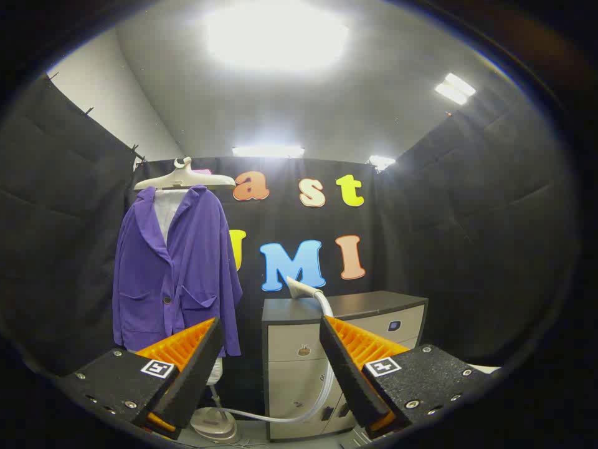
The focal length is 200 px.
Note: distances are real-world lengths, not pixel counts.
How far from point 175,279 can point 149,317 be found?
0.16 metres

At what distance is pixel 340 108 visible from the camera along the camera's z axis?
2243 mm

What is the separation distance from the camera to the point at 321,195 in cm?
130.5

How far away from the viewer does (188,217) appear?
1.724 feet

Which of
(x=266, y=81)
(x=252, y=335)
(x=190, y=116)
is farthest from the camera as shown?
(x=190, y=116)

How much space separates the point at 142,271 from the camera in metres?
0.43

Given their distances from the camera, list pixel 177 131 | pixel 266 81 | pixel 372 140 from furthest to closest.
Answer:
pixel 372 140, pixel 177 131, pixel 266 81

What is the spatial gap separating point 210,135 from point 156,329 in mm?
3110

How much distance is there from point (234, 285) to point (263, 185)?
891mm

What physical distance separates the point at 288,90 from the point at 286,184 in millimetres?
1644

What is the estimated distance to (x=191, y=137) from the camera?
102.00 inches

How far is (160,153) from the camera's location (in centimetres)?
212.2

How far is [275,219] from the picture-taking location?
1.19 meters

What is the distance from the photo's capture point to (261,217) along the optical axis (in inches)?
46.82

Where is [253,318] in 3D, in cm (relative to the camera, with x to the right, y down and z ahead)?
(-22.6, 56.6, 94.1)

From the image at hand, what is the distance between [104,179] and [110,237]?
424mm

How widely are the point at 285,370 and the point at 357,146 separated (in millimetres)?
3454

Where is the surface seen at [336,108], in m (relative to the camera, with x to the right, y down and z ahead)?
(0.552, -1.741, 2.262)

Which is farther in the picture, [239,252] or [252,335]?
[239,252]

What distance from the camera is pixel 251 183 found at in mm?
1282

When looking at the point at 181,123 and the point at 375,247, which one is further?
the point at 181,123

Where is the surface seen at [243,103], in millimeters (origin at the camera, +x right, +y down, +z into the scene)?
(-638, -1771, 2094)

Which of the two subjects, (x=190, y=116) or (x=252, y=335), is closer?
(x=252, y=335)
